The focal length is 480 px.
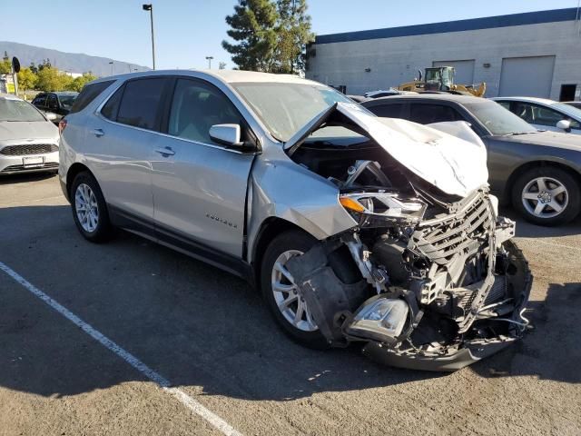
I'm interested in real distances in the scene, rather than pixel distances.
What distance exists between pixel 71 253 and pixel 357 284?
3.68 m

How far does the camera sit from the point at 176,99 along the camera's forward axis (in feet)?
14.6

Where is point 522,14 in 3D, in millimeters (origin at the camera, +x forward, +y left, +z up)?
(33531, -16346, 14298)

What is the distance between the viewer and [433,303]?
2943 millimetres

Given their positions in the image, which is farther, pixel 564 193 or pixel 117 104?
pixel 564 193

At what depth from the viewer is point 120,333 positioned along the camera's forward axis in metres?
3.59

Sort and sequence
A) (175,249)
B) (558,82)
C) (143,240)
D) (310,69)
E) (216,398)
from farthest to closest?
(310,69) → (558,82) → (143,240) → (175,249) → (216,398)

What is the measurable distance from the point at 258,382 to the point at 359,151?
73.4 inches

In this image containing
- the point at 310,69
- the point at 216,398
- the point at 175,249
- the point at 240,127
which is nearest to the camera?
the point at 216,398

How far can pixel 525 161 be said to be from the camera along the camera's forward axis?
21.6 feet

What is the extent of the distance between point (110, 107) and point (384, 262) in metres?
3.80

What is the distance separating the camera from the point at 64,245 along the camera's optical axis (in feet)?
18.3

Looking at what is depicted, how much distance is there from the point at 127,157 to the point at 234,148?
5.20ft

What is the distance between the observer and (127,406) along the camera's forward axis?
2791 mm

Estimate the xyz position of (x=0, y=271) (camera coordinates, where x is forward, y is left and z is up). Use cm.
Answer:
(481, 293, -54)

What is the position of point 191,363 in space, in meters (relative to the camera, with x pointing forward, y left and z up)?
(3.21, 0.67, -0.98)

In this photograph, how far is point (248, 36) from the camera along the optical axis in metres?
48.2

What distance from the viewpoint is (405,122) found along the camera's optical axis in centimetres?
382

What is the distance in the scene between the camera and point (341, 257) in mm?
3094

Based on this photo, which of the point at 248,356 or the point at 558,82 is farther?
the point at 558,82

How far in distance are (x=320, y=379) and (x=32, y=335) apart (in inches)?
86.0

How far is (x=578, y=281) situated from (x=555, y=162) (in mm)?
2412

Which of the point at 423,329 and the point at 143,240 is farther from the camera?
the point at 143,240
